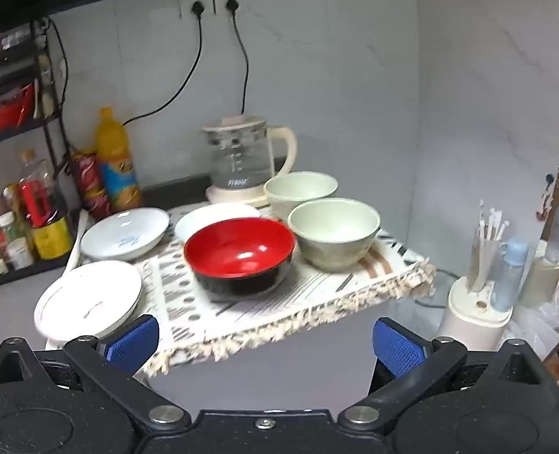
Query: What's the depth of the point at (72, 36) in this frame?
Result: The point at (72, 36) sits 58.5 cm from the camera.
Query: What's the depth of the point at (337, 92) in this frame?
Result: The point at (337, 92) sits 93.8 cm from the camera.
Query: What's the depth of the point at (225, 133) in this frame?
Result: The point at (225, 133) sits 70.6 cm from the camera.
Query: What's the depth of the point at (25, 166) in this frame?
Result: The point at (25, 166) sits 58.4 cm from the camera.
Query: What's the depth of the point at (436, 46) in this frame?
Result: The point at (436, 46) sits 91.8 cm from the camera.
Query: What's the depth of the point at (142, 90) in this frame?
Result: The point at (142, 90) sits 71.9 cm from the camera.
